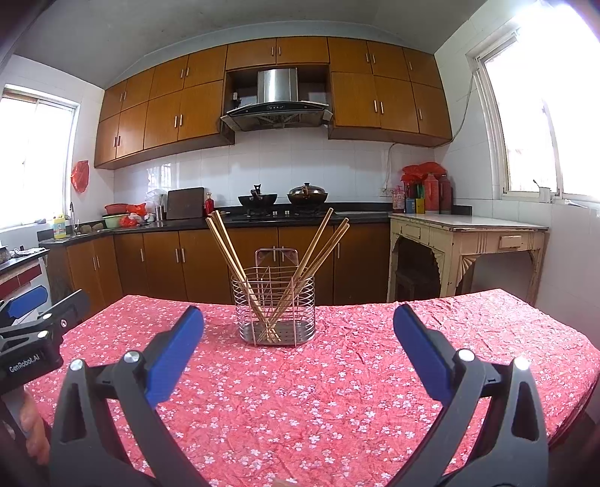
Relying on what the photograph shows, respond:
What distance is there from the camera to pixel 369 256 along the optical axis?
154.5 centimetres

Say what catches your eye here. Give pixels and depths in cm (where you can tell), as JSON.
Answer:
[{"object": "round wire utensil holder", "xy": [276, 309]}, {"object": "red floral tablecloth", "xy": [300, 393], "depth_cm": 26.9}]

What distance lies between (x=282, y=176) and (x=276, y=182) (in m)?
0.077

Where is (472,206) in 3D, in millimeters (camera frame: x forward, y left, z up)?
(1441, -1381, 305)

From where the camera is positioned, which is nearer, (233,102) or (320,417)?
(320,417)

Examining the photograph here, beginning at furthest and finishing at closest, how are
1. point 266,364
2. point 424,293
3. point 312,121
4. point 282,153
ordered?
point 282,153 > point 312,121 > point 424,293 > point 266,364

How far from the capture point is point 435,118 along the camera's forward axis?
1529mm

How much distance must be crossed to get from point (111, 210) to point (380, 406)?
2557 mm

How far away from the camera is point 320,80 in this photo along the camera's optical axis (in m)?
1.781

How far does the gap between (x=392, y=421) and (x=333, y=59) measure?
7.109 ft

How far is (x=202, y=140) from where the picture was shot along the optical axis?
1.684m

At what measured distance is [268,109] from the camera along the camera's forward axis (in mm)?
1490

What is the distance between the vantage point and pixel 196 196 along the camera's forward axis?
1.975 m

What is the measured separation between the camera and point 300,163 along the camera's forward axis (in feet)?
6.483

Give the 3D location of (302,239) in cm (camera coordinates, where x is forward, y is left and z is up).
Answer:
(152.7, -1.8, 3.0)

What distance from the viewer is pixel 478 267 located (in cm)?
138.3

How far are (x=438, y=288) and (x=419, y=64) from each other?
197.2 centimetres

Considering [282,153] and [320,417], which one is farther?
[282,153]
